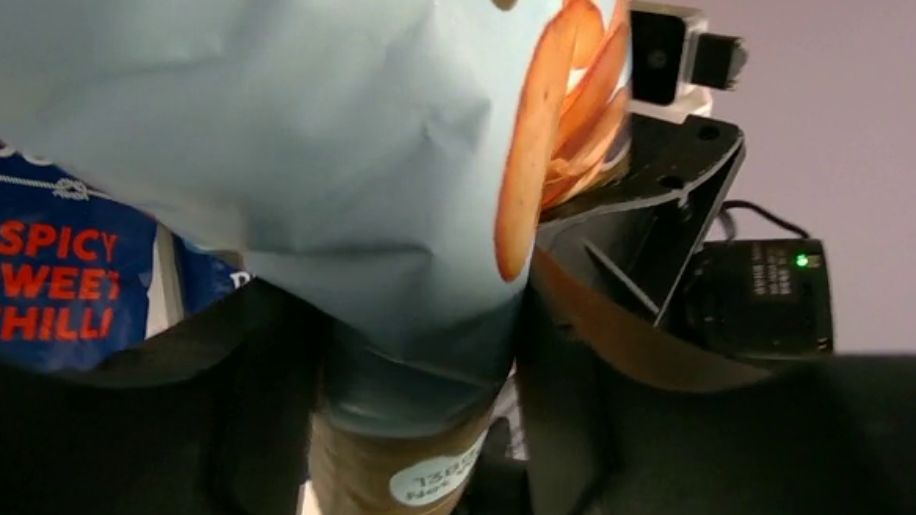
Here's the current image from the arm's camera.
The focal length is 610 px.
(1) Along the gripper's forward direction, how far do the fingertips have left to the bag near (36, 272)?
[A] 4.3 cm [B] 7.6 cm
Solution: [A] 4.3 cm
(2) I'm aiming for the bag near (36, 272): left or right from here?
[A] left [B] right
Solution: [A] left
